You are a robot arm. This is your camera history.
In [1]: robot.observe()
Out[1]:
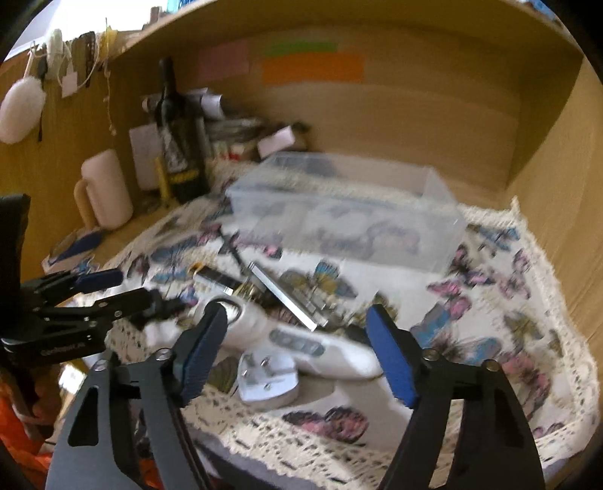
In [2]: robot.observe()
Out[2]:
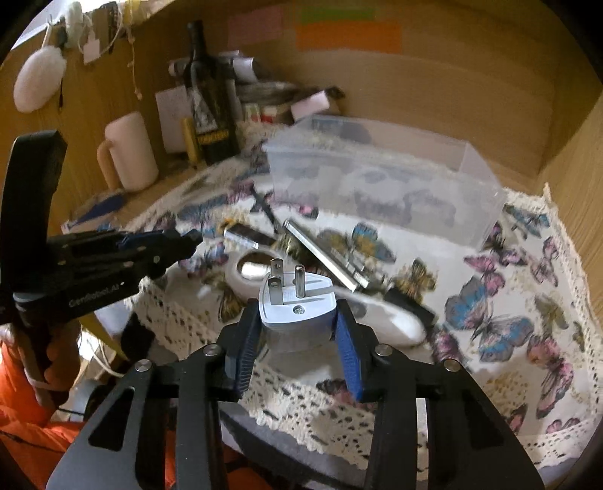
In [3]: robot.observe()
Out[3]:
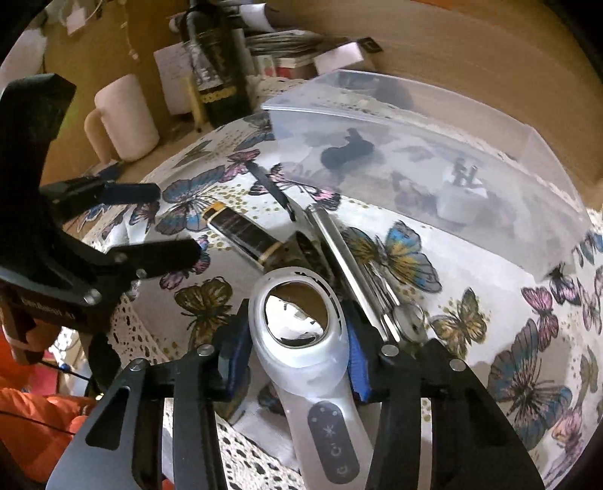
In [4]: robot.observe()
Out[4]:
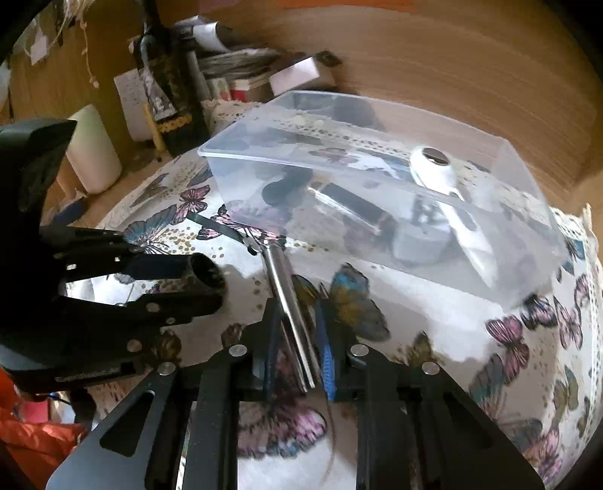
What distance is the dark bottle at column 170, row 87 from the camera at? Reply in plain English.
Depth: 21.8 cm.
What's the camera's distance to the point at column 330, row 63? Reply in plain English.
About 25.7 cm from the camera.
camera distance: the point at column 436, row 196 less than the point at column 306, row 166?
yes
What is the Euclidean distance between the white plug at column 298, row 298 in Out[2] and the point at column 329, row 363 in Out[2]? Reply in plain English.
That's roughly 6.0 cm.
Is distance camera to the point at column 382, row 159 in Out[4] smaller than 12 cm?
no
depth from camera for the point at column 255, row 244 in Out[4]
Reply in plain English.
The point at column 255, row 244 in Out[4] sits about 17.7 cm away.
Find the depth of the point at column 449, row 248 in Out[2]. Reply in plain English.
Maybe 20.4 cm.
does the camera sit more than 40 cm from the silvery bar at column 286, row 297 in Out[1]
no
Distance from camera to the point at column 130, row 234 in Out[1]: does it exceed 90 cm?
no
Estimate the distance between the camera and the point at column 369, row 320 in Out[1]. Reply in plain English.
Roughly 10.8 cm.
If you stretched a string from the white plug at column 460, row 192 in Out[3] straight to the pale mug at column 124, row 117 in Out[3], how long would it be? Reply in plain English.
That's roughly 43.1 cm.
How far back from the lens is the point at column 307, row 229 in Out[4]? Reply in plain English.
Roughly 16.2 cm.
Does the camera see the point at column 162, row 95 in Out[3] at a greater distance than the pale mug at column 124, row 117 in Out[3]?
yes
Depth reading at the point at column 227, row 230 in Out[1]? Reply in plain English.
30.6 cm, roughly.
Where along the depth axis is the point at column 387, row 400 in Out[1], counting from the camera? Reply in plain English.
13.2 cm from the camera.
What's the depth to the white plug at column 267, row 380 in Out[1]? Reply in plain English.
The camera is 12.8 cm from the white plug at column 267, row 380 in Out[1].
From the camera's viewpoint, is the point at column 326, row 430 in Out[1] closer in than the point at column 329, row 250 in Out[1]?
yes
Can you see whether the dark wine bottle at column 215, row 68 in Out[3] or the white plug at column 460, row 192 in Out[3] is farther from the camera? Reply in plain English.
The dark wine bottle is further.
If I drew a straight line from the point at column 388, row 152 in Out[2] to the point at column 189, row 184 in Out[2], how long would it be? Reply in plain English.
About 33.2 cm, straight-line.
